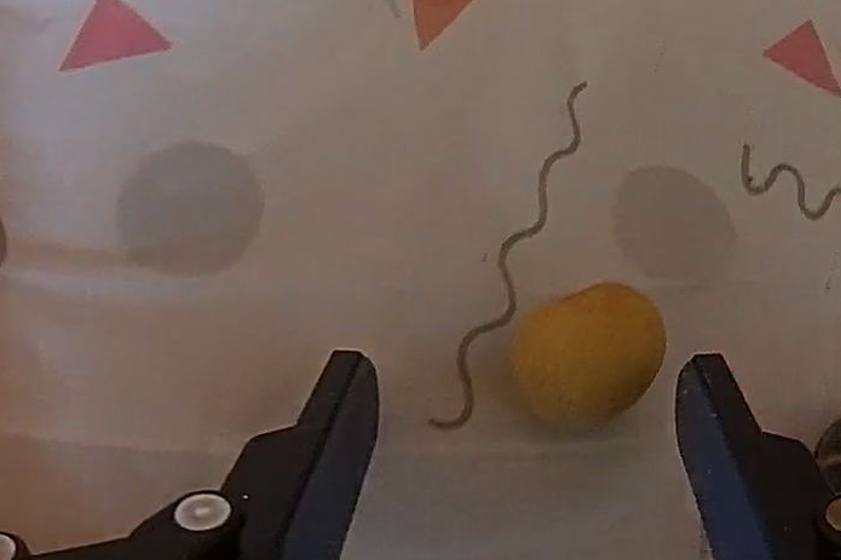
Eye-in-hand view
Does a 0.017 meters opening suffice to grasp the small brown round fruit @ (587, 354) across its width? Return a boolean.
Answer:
false
